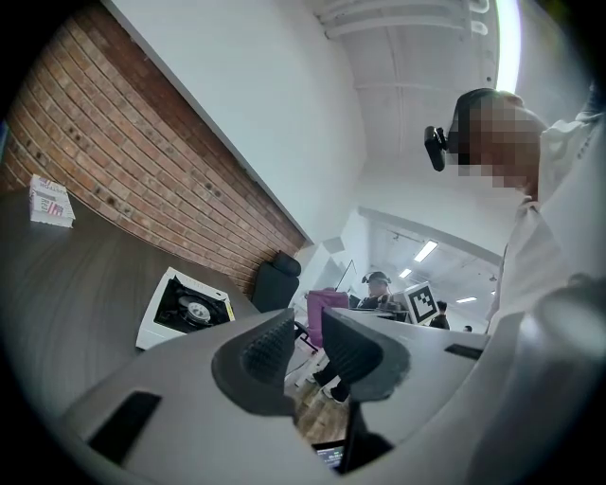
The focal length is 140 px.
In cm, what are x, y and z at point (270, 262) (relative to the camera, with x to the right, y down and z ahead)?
(-31.2, 20.4, 123.3)

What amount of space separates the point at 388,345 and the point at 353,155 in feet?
6.506

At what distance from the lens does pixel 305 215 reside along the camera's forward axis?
129.0 centimetres

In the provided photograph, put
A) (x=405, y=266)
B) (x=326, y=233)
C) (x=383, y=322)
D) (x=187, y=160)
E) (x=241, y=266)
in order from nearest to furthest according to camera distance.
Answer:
(x=383, y=322)
(x=187, y=160)
(x=241, y=266)
(x=326, y=233)
(x=405, y=266)

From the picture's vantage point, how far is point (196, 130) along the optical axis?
532 millimetres

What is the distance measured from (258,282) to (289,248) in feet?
1.687

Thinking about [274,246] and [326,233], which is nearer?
[274,246]

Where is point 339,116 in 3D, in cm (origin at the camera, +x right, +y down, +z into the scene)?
(33.2, -121.6, 114.6)

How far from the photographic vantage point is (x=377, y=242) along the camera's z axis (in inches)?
160.55

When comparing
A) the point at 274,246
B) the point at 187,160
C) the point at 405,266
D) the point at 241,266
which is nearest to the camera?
the point at 187,160

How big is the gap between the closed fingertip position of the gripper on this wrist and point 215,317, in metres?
0.414

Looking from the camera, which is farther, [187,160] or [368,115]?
[368,115]

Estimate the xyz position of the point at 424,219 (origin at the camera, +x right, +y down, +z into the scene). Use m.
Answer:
(1.328, -0.229, 1.330)

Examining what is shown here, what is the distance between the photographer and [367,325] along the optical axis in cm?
7.5

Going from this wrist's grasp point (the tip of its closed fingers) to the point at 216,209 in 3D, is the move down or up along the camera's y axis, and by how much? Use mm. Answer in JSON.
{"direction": "up", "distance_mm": 239}

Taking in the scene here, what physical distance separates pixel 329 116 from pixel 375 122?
94.1 centimetres

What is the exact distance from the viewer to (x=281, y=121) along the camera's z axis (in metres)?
0.753

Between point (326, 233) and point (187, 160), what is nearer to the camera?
point (187, 160)

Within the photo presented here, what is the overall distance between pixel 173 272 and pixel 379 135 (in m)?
2.496

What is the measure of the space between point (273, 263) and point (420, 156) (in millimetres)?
2483

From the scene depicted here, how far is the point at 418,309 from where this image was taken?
0.189 meters

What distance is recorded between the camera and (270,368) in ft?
0.248

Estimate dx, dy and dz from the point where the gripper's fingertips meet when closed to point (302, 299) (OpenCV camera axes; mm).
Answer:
(-46, 644, 1479)

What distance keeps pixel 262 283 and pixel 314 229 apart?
743 millimetres

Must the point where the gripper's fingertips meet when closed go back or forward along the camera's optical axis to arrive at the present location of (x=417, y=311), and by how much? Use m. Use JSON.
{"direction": "forward", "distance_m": 0.077}

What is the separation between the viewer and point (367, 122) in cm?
153.2

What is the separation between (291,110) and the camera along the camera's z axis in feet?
2.489
